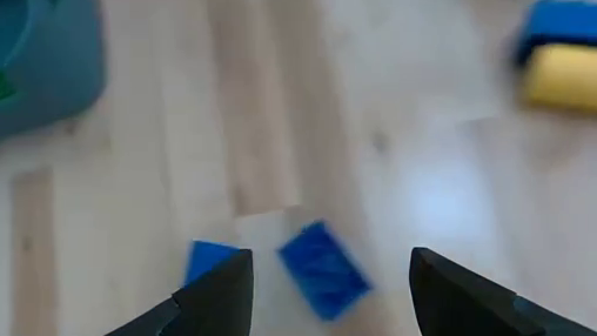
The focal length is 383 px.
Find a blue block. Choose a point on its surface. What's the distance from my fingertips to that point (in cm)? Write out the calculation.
Where the fingertips would meet: at (328, 267), depth: about 10.9 cm
Blue block: at (322, 268), depth: about 21.0 cm
Ahead = object depth - fingertip depth = 21.0 - 10.9 = 10.1 cm
Right of the fingertips: about 0.7 cm
Down from the fingertips: about 1.8 cm
Distance = sqrt(ahead^2 + right^2 + down^2) = sqrt(10.1^2 + 0.7^2 + 1.8^2) = 10.3 cm
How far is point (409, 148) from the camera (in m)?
0.235
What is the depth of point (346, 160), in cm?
24.2
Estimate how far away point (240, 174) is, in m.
0.256
